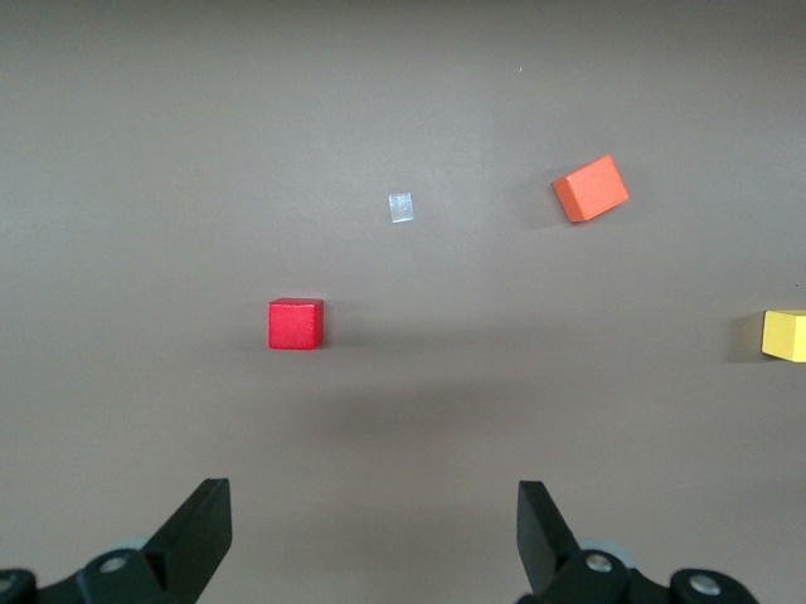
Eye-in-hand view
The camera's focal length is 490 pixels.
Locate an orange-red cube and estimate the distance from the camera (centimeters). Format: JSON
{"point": [590, 189], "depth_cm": 47.8}
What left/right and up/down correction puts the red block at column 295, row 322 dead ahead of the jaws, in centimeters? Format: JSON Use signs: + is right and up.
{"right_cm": -10.3, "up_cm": 1.8}
